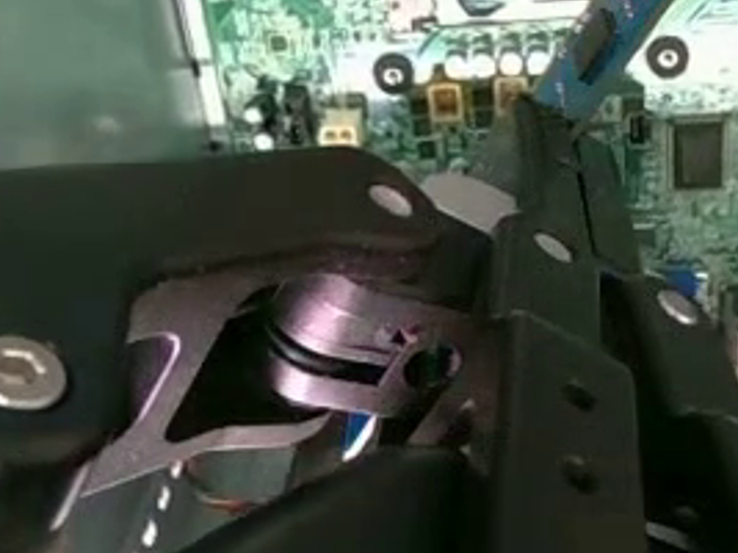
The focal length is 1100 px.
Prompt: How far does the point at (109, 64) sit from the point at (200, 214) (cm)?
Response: Somewhere around 17.4 centimeters.

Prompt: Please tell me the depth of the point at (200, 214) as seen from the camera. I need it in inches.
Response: I'd say 3.9 inches.

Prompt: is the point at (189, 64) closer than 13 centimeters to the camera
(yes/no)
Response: no

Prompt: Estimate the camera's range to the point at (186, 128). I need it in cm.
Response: Looks like 30.9 centimeters.

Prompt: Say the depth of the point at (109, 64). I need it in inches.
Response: That's 10.3 inches.

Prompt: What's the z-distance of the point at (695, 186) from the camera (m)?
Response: Depth: 0.304 meters.

